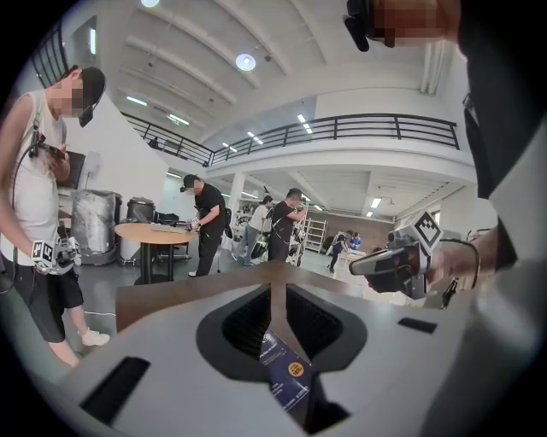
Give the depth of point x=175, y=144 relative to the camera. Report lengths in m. 3.76 m
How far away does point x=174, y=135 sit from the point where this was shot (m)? 3.61 m
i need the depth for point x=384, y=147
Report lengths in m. 1.55 m
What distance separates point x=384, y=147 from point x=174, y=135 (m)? 6.27 m
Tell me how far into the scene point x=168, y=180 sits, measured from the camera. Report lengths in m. 4.44 m
